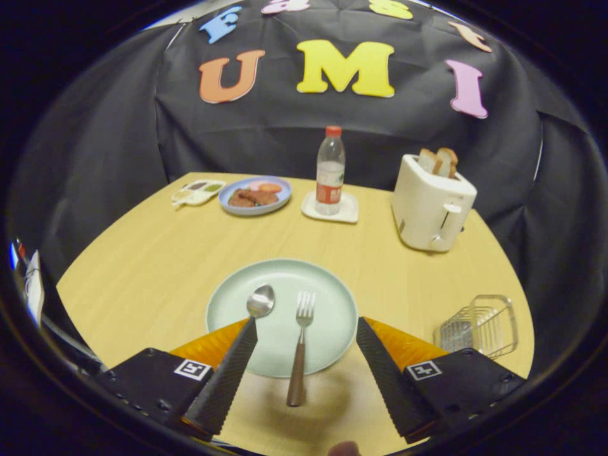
Camera-to-fork @ (299, 345) range (cm)? 21.0 cm or so.
quick q: the spot at pixel (224, 245) under 23 cm from the cam? no
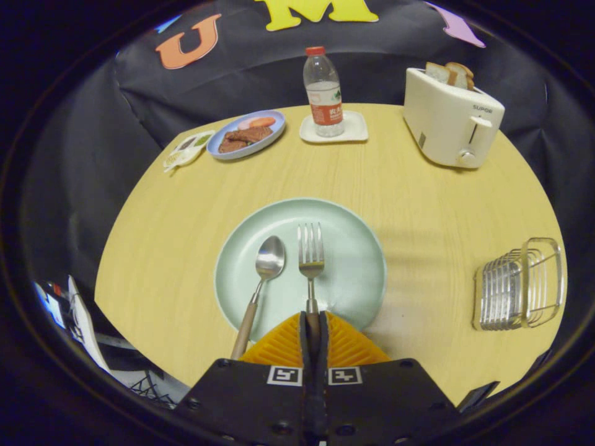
Camera-to-white toaster @ (452, 118) range (cm)? 17.6 cm or so.
quick q: the pale green plate @ (349, 272) under 50 cm from the cam? yes
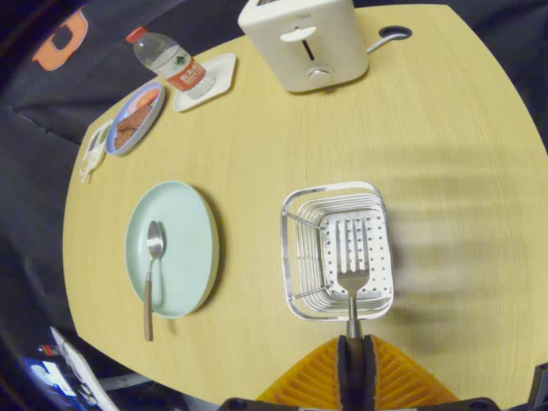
Camera-to-wooden table @ (452, 171) range (cm)? 24.0 cm or so.
quick q: the pale green plate @ (184, 247) under 20 cm from the cam? no
